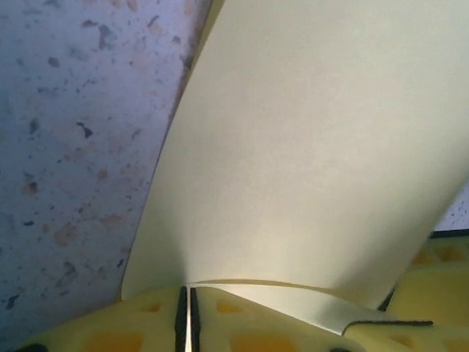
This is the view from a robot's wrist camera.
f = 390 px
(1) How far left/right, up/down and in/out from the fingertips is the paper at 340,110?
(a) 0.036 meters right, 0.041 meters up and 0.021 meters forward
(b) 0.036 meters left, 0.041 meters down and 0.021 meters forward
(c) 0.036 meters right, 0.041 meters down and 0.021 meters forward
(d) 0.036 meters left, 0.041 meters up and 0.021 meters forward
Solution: a
